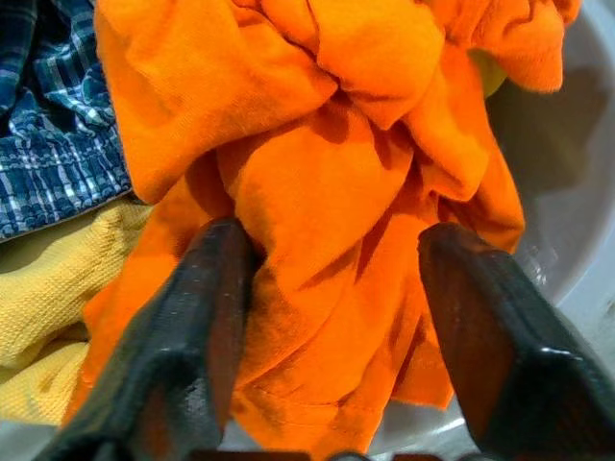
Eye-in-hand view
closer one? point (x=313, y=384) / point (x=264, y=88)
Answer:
point (x=264, y=88)
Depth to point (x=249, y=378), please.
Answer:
approximately 97 millimetres
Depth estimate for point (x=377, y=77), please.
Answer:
approximately 86 millimetres
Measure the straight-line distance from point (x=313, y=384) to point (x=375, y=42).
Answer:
approximately 87 millimetres
